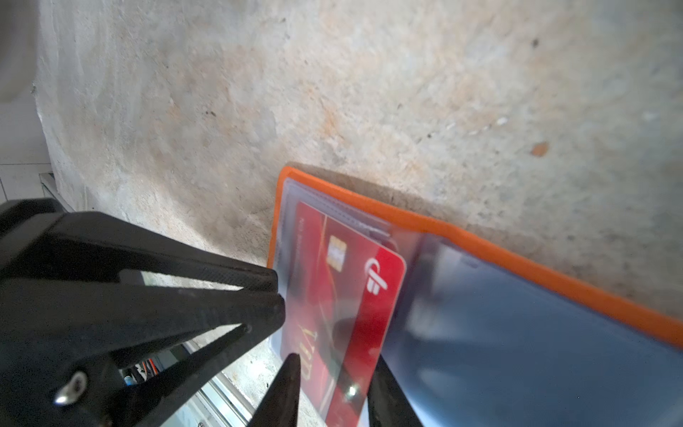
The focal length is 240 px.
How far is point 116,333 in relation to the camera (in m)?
0.064

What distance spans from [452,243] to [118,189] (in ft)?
0.937

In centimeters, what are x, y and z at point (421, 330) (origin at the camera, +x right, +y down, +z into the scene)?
(3.2, 3.2, 8.2)

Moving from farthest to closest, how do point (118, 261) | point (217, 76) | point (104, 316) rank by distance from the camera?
point (217, 76) > point (118, 261) > point (104, 316)

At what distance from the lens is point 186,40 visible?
129 millimetres

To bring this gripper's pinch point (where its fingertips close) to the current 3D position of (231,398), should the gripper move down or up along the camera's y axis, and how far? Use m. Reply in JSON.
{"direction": "down", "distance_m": 0.082}

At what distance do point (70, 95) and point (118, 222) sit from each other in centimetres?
25.3

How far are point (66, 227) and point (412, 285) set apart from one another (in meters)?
0.118

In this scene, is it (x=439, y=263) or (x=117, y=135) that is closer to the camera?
(x=439, y=263)

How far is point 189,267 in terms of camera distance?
0.094 m

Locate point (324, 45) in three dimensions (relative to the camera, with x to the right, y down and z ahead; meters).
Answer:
(-0.002, -0.065, 0.090)

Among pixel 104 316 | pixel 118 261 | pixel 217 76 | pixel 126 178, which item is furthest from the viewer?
pixel 126 178

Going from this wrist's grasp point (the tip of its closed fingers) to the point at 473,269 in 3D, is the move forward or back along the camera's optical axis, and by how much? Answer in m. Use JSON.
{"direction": "back", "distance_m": 0.022}

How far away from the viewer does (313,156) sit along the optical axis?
0.104 meters

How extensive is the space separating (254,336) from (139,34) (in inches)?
7.33

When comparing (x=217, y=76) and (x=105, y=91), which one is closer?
(x=217, y=76)

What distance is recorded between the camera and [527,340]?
0.068 meters

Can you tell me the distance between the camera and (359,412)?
93mm

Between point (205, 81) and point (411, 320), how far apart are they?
149mm

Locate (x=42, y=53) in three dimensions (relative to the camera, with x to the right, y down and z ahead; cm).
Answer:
(-29.2, -17.0, 24.6)

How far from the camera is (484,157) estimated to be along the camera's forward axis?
7.2 cm

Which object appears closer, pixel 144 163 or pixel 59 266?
pixel 59 266

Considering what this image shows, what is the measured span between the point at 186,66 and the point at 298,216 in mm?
110

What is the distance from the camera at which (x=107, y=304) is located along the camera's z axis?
65 mm

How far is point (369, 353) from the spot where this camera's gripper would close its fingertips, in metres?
0.020

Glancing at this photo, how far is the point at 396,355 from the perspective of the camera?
0.291ft

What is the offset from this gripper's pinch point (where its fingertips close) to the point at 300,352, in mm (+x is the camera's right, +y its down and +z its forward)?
(-13, 3, 18)
